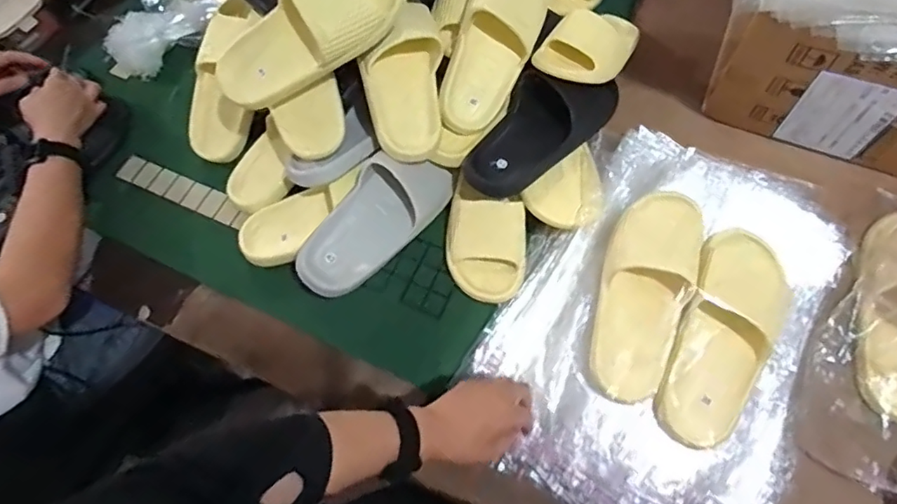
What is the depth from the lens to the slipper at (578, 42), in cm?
80.4
